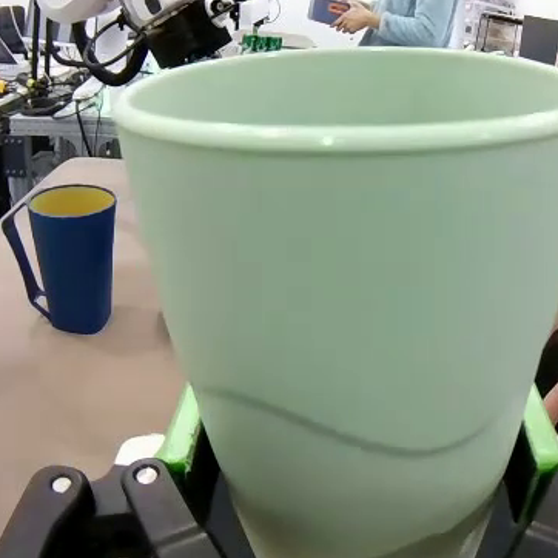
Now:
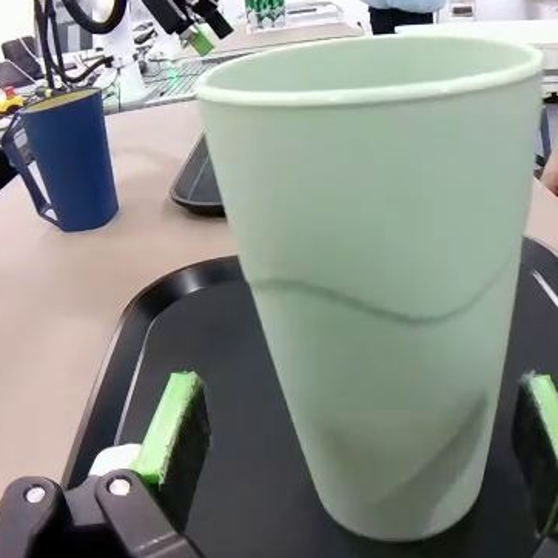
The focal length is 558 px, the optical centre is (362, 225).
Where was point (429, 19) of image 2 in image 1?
hidden
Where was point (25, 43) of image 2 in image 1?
[14, 14]
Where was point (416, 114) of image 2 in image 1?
moved
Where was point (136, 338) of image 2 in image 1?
hidden
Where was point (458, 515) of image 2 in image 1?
out of view
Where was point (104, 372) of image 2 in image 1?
hidden
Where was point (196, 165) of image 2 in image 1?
hidden
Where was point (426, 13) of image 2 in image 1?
hidden
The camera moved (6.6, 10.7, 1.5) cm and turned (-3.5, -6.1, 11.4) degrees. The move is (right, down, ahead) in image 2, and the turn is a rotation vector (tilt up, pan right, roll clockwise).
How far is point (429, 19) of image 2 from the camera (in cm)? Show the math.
Match in image 1: hidden, so can't triangulate
Estimated depth: about 208.9 cm
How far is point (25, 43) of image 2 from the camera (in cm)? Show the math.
Match in image 1: (14, 14)
Lens distortion: too large to triangulate
Estimated depth: about 310.0 cm
